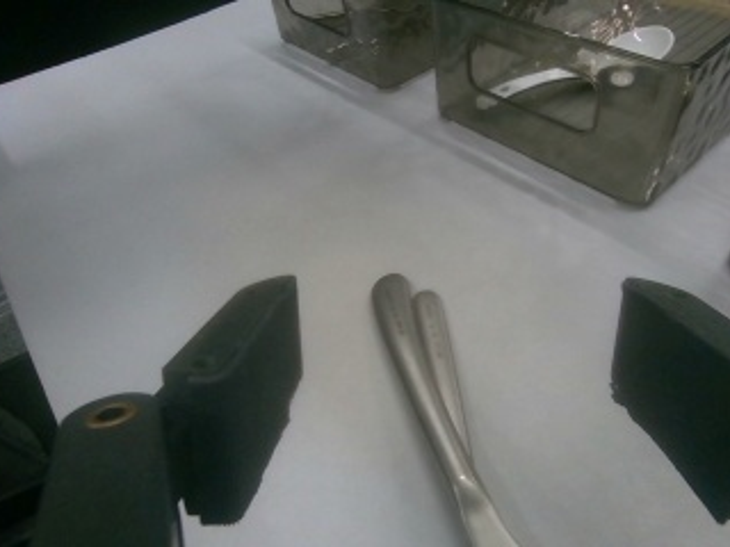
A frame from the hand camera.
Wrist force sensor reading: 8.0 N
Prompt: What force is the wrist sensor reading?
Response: 8.0 N

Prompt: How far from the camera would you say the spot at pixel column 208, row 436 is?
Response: 69 mm.

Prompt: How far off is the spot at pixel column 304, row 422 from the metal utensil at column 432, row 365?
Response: 55 mm.

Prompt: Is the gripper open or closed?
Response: It is open.

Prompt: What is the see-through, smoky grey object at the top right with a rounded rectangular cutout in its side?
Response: A plastic storage bin

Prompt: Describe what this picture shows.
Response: An open gripper with dark fingers is over a white surface where two metal utensils lie partly overlapping, with translucent grey plastic bins behind them.

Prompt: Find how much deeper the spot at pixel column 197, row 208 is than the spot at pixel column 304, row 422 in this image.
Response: 104 mm.

